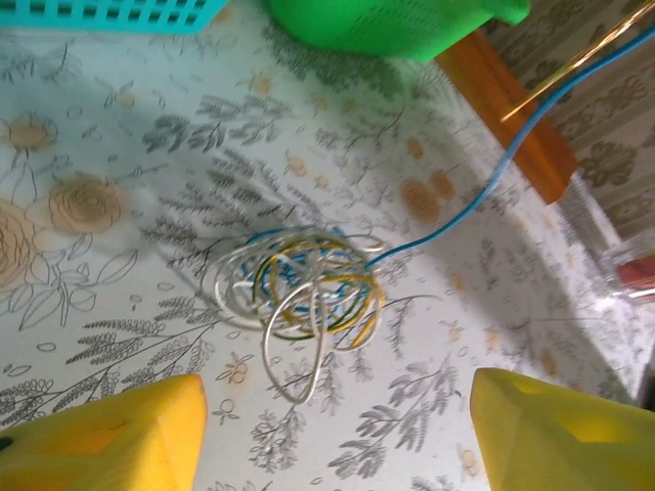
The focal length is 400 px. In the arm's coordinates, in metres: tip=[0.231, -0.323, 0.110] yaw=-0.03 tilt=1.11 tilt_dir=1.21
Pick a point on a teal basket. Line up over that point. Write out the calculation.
Teal basket: at (39, 15)
Going straight down, the gripper lands at: (211, 434)
Error right in the image ~ -0.113 m
Error up in the image ~ 0.163 m
Image right, in the arm's axes = (cos(yaw), sin(yaw)) = (cos(-0.03), sin(-0.03)) = (1.000, -0.030)
Image up, in the arm's axes = (-sin(yaw), cos(yaw)) = (0.030, 1.000)
Move = error right * image right + error up * image up = -0.113 * (1.000, -0.030) + 0.163 * (0.030, 1.000) = (-0.108, 0.166) m
New position = tip + move = (0.231, -0.323) + (-0.108, 0.166) = (0.123, -0.157) m
Length of the move = sqrt((-0.108)**2 + 0.166**2) = 0.198 m
Lined up to begin with (within 0.02 m)? 0.198 >= 0.02, so no
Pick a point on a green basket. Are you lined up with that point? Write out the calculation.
Green basket: at (415, 30)
Going straight down, the gripper lands at: (211, 434)
Error right in the image ~ 0.100 m
Error up in the image ~ 0.297 m
Image right, in the arm's axes = (cos(yaw), sin(yaw)) = (cos(-0.03), sin(-0.03)) = (1.000, -0.030)
Image up, in the arm's axes = (-sin(yaw), cos(yaw)) = (0.030, 1.000)
Move = error right * image right + error up * image up = 0.100 * (1.000, -0.030) + 0.297 * (0.030, 1.000) = (0.109, 0.294) m
New position = tip + move = (0.231, -0.323) + (0.109, 0.294) = (0.340, -0.029) m
Length of the move = sqrt(0.109**2 + 0.294**2) = 0.314 m
Lined up (within 0.02 m)? 0.314 >= 0.02, so no
